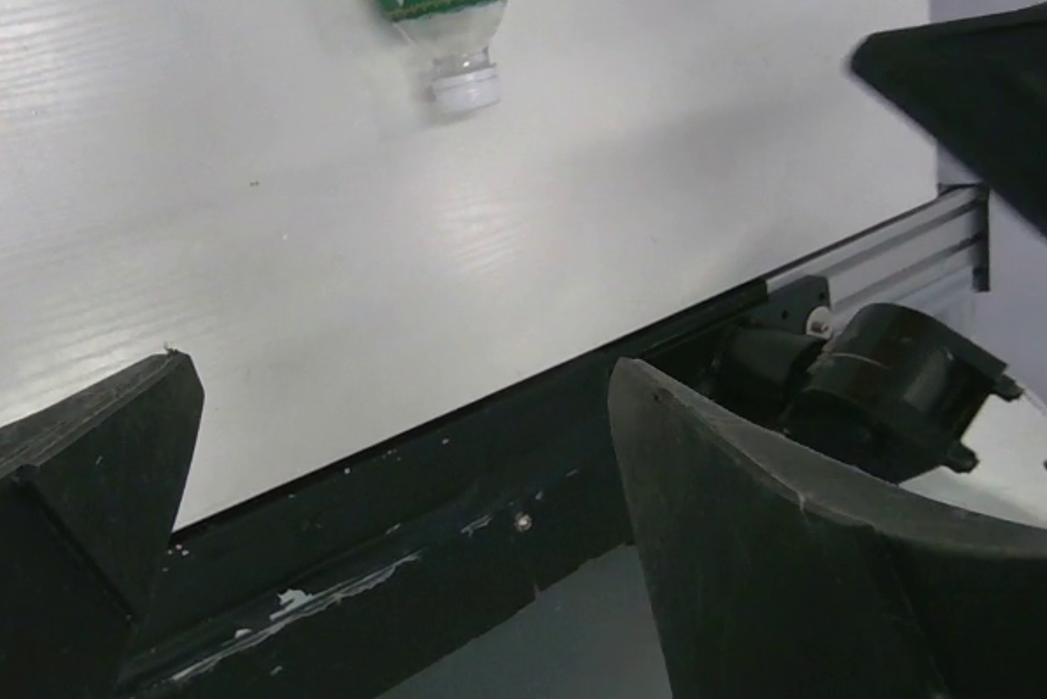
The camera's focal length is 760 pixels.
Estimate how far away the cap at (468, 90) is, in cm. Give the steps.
Actual size ≈ 3.4 cm
Opposite edges: (434, 99), (500, 83)
Size in pixels = √((500 - 434)² + (99 - 83)²) = 68 px
Depth = focal length · actual size / size in pixels = 760 · 3.4 / 68 = 38.0 cm
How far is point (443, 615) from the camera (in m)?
0.429
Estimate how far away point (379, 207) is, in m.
0.378
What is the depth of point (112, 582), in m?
0.109
